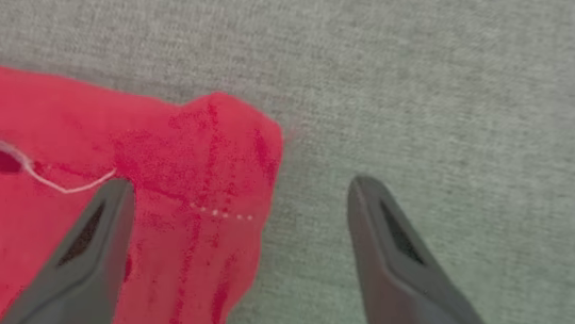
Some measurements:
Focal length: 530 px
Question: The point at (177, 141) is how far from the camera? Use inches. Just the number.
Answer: 4.8

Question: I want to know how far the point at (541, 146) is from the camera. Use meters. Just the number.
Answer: 0.152

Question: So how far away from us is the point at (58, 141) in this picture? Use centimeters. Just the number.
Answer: 12.5

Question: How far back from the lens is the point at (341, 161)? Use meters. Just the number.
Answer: 0.146

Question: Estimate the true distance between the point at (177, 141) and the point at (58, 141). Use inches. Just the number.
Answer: 1.2

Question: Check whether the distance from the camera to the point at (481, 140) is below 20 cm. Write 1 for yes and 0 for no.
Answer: 1

